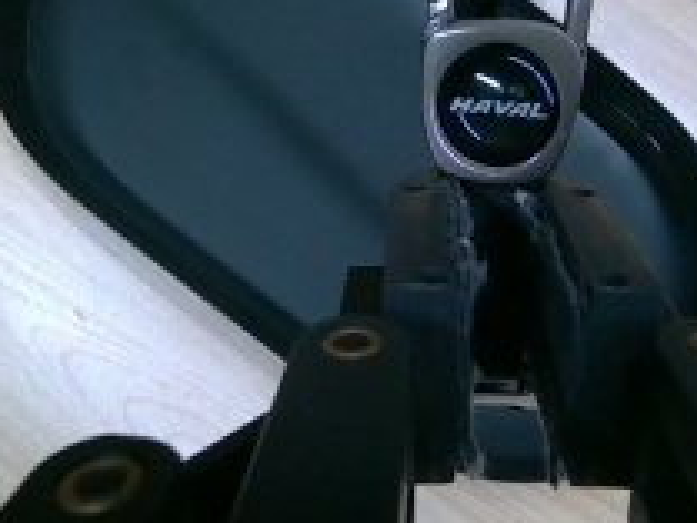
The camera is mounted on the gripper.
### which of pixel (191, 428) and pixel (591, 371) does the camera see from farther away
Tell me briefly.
Probably pixel (191, 428).

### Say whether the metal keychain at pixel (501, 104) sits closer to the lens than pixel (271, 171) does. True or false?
true

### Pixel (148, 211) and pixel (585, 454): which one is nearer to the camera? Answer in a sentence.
Pixel (585, 454) sits closer.

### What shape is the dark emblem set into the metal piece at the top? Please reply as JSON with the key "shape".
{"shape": "circle"}

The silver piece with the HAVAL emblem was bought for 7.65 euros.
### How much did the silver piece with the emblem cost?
It cost 7.65 euros.

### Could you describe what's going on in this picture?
Dark gripper jaws with worn, ragged inner edges reach in from the bottom of the view, and a silver metal piece with a glossy black emblem reading HAVAL appears at their tips. Behind it is a blue-grey tray-like object with a black rim and rounded corners, on a pale wood-grain surface.

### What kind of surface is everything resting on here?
It looks like a pale, light-coloured surface with a wood-grain pattern.

